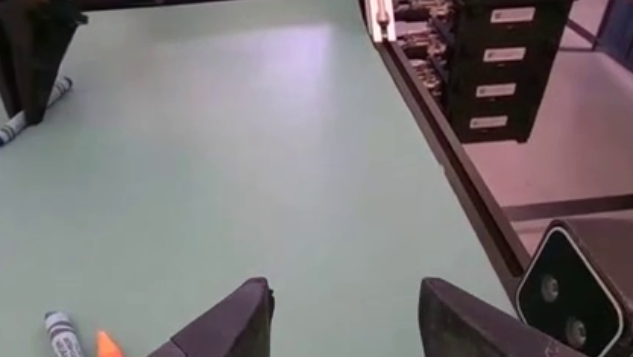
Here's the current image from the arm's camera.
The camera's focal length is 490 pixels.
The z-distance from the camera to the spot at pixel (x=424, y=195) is 255 millimetres.
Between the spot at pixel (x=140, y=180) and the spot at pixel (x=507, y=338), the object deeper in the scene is the spot at pixel (x=140, y=180).
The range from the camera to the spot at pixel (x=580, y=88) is 2100 millimetres.
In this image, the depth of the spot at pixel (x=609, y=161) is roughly 1668 millimetres.
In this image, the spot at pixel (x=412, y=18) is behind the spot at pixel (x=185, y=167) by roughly 255 millimetres.
